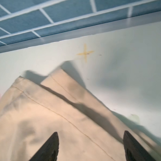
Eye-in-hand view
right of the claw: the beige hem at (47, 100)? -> No.
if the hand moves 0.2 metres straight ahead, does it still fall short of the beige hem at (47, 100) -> No.
